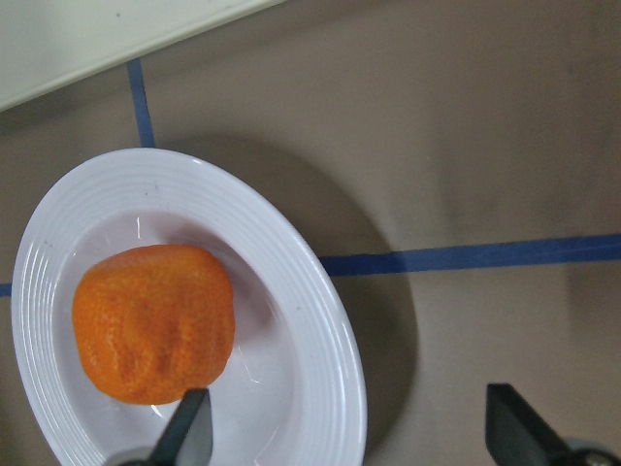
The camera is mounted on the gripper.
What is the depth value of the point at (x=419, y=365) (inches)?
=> ~8.2 in
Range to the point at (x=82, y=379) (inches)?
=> ~10.7 in
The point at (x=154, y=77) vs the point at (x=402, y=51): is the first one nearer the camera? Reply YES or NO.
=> NO
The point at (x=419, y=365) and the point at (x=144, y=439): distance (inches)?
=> ~6.8 in
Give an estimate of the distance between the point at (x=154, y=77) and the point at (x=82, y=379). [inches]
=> ~7.2 in
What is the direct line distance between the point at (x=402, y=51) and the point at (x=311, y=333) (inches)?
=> ~5.0 in
